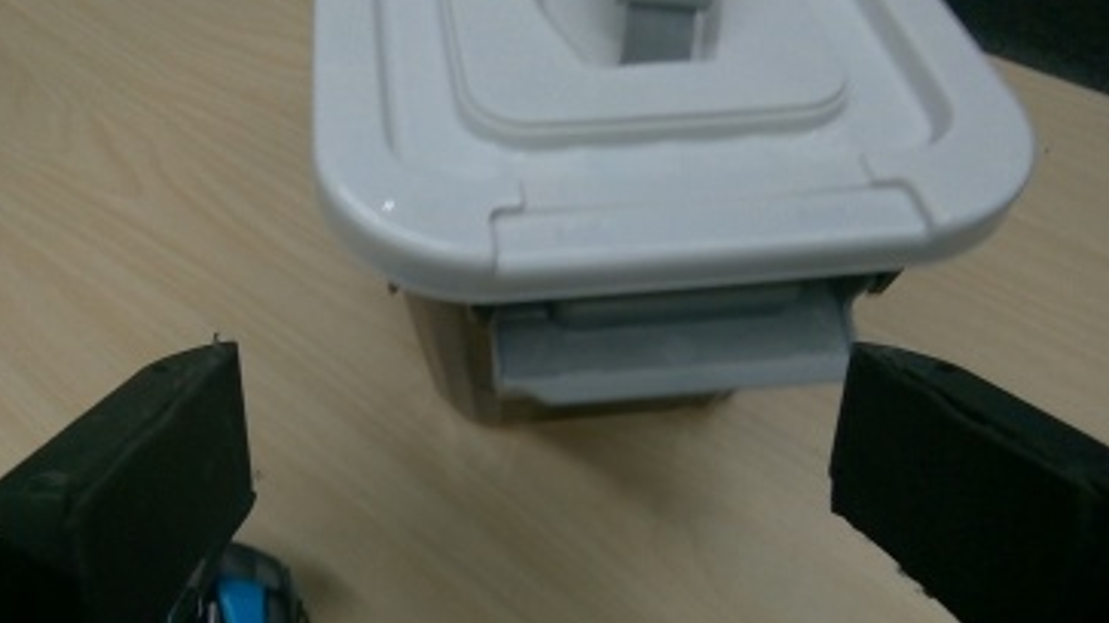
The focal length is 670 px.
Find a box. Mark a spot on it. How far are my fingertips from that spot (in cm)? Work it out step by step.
Where the fingertips would meet: at (534, 361), depth ≈ 11.2 cm
Box: at (658, 154), depth ≈ 15.6 cm
Ahead = object depth - fingertip depth = 15.6 - 11.2 = 4.4 cm
Right of the fingertips ≈ 3.3 cm
Down from the fingertips ≈ -4.6 cm
Distance = √(ahead² + right² + down²) = √(4.4² + 3.3² + (-4.6)²) = 7.2 cm
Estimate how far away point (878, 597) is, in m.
0.223
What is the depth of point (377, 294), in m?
0.291
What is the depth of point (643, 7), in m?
0.163
